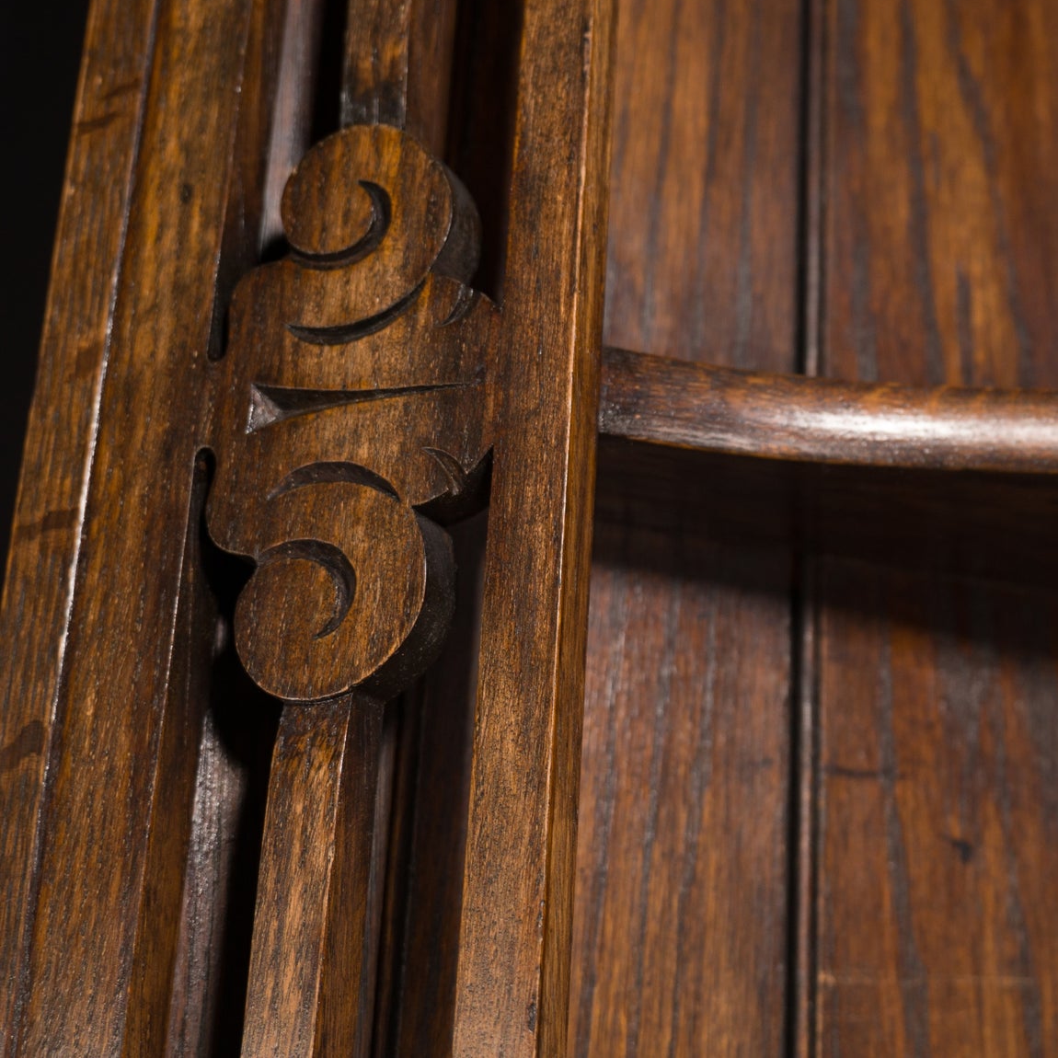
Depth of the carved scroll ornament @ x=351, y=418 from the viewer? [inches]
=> roughly 17.7 inches
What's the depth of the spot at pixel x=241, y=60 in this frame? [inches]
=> roughly 18.8 inches
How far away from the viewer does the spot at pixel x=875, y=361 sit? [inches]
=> roughly 22.9 inches
